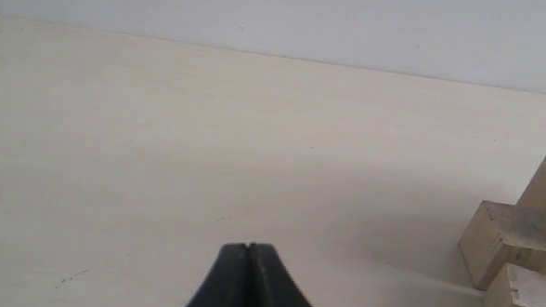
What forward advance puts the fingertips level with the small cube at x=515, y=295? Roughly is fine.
About 15 cm.
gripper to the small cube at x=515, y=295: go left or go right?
Right.
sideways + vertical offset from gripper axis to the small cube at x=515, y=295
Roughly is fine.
17 cm to the right, 12 cm down.
